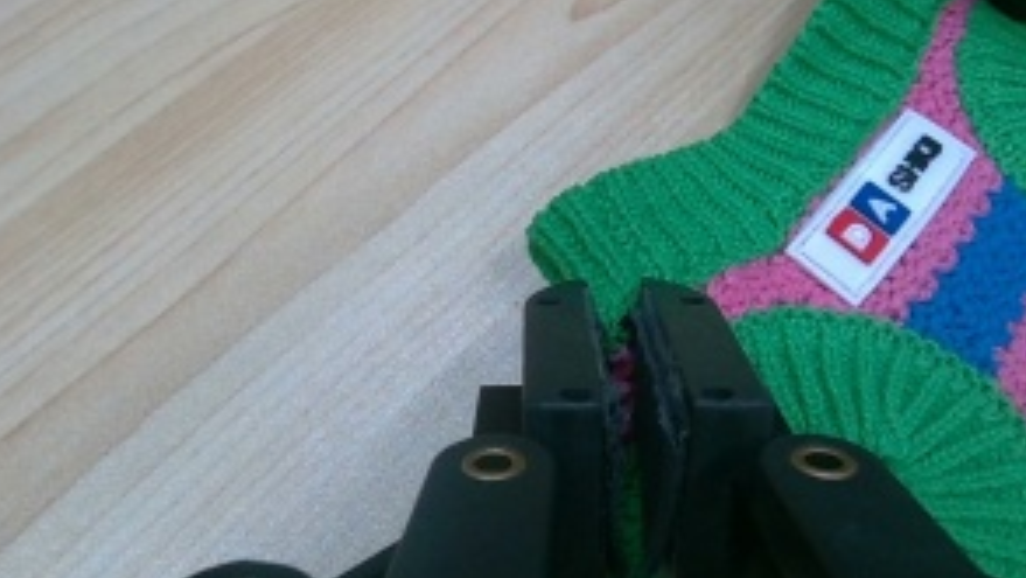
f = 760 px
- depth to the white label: 11 cm
